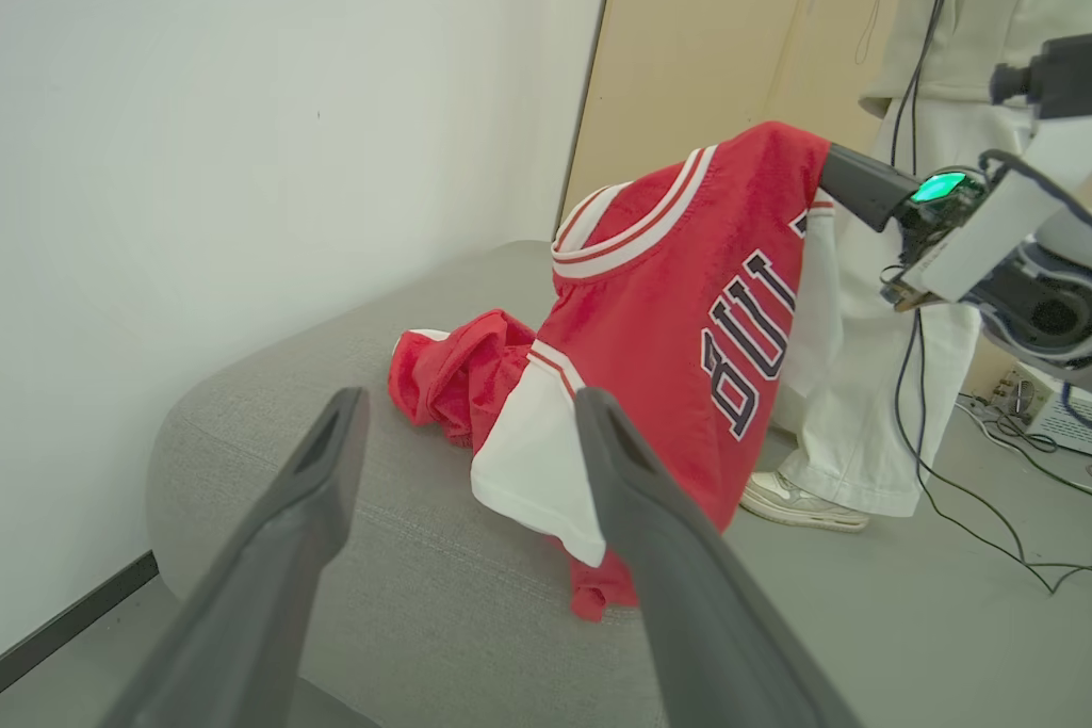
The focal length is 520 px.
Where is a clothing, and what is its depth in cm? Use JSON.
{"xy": [679, 246], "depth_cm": 28.3}
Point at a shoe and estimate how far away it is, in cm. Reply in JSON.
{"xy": [773, 500], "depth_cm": 95.3}
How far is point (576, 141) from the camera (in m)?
1.577
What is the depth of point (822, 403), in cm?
90.6
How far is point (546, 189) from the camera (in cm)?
162.3
